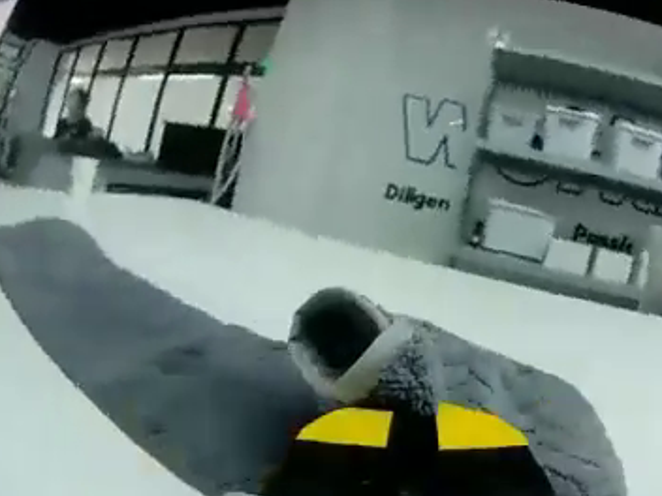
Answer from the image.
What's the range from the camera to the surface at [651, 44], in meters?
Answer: Roughly 1.453 meters from the viewpoint.
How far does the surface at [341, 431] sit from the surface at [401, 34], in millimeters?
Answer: About 2446 millimeters apart.
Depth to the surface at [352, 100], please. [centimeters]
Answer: Somewhere near 222.5 centimeters.
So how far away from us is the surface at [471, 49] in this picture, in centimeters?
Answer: Around 193.5 centimeters.
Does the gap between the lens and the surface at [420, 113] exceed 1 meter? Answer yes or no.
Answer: yes
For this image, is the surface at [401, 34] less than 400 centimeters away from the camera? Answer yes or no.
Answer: yes
